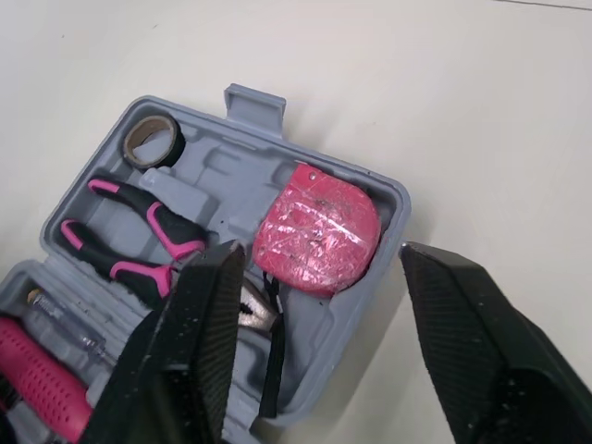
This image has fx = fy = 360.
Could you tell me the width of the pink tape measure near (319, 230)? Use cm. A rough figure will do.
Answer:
about 5 cm
